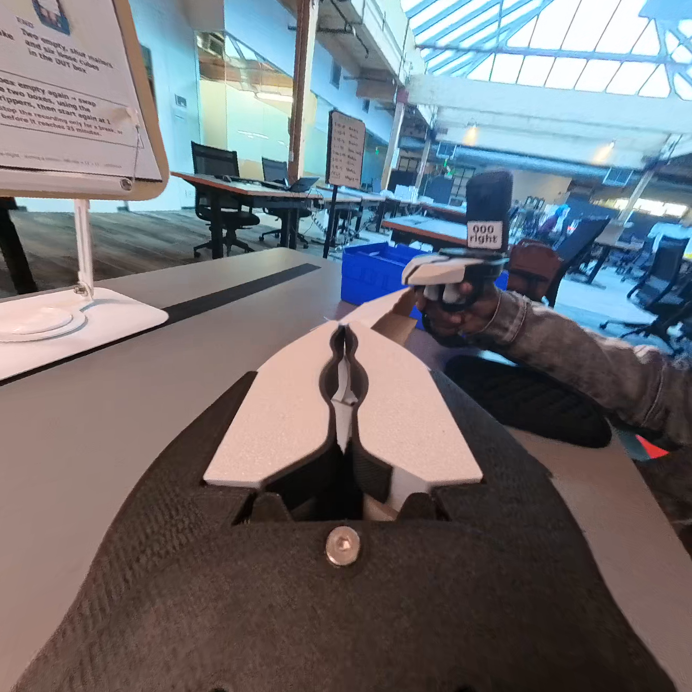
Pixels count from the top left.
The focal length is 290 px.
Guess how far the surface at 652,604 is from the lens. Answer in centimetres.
19.0 centimetres.
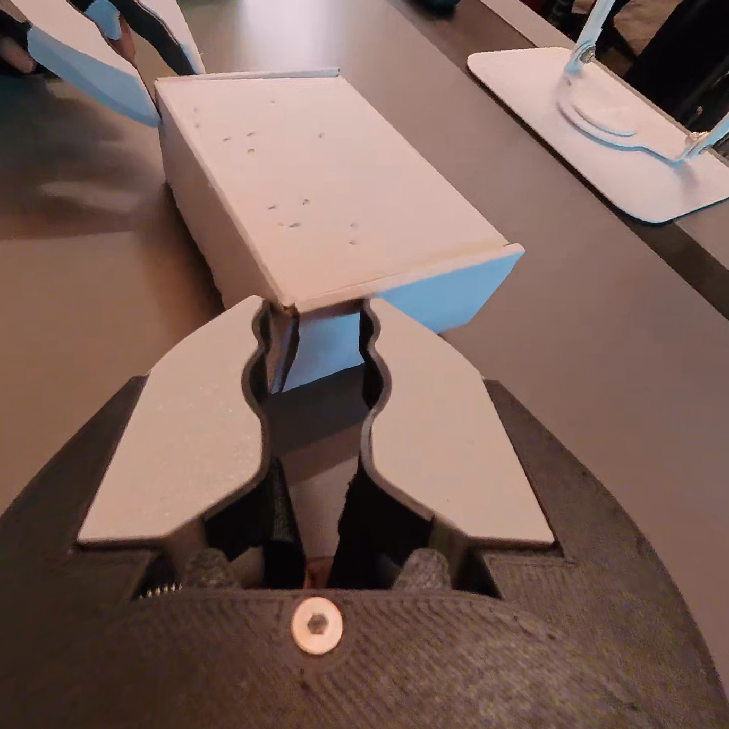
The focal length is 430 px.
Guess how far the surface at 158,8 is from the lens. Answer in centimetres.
18.1 centimetres.
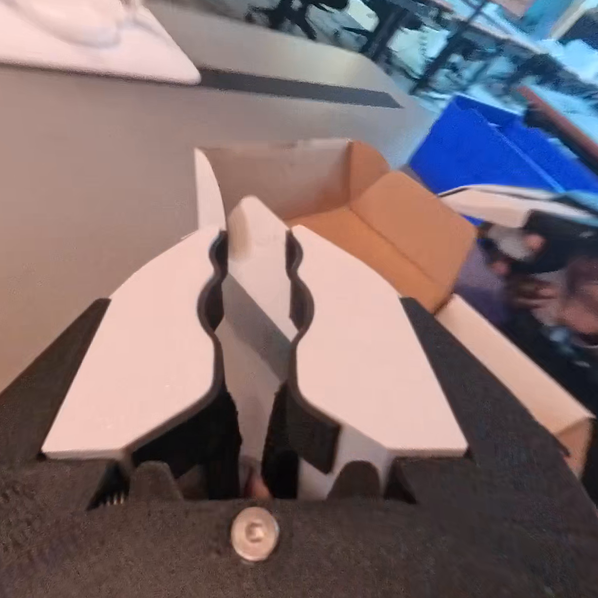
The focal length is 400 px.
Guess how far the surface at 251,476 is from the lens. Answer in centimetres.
19.8 centimetres.
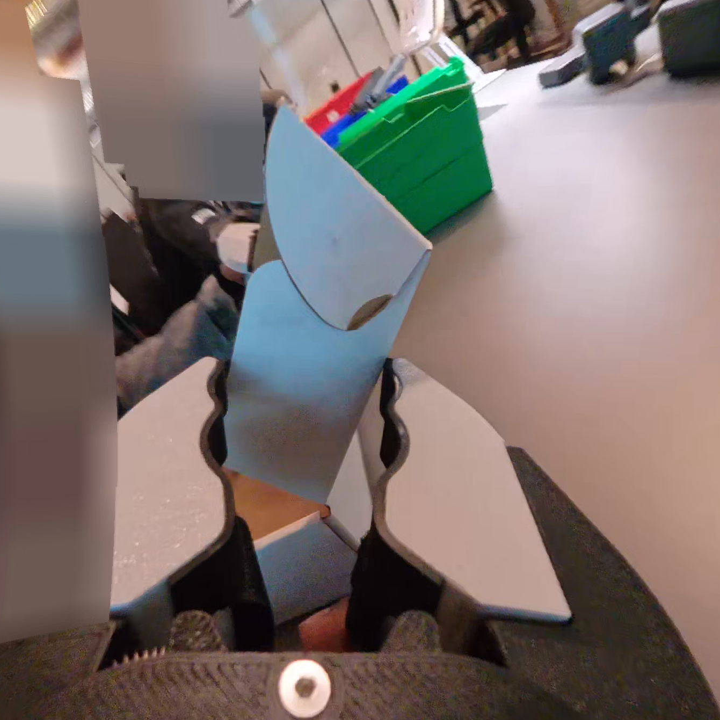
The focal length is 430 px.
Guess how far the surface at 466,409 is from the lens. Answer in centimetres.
10.8 centimetres.
